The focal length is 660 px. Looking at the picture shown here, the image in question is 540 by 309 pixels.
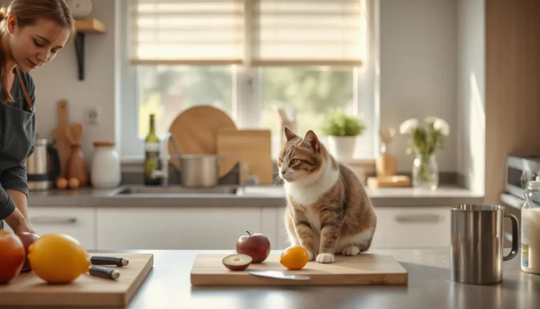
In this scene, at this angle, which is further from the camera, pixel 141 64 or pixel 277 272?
pixel 141 64

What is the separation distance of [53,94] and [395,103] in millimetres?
1874

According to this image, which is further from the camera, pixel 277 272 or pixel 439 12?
pixel 439 12

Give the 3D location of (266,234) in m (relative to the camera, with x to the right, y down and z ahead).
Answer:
(-0.02, 0.37, 3.04)

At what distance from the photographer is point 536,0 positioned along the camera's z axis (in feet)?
9.93

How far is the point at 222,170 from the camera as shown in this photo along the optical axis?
3627mm

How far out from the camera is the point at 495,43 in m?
3.04

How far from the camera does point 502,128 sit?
305cm

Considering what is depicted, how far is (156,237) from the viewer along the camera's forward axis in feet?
10.0

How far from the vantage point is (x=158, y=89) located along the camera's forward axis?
3.82 meters

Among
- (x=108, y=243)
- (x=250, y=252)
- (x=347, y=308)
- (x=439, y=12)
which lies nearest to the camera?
(x=347, y=308)

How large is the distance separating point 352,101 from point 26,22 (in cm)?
235

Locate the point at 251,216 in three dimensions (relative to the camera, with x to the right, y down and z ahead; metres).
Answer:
(-0.09, 0.29, 3.05)

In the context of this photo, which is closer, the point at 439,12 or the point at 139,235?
the point at 139,235

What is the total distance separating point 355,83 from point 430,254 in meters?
2.14

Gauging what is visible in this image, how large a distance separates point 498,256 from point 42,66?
2873 millimetres

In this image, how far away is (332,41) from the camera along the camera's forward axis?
373 cm

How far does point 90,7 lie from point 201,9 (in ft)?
1.99

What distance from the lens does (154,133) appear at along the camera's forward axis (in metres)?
3.60

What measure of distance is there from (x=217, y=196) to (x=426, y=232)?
98 centimetres

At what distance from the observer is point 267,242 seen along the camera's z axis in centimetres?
158

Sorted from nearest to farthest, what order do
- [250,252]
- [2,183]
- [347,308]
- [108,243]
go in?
[347,308] < [250,252] < [2,183] < [108,243]

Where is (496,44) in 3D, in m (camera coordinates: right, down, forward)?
(1.04, -0.50, 3.03)
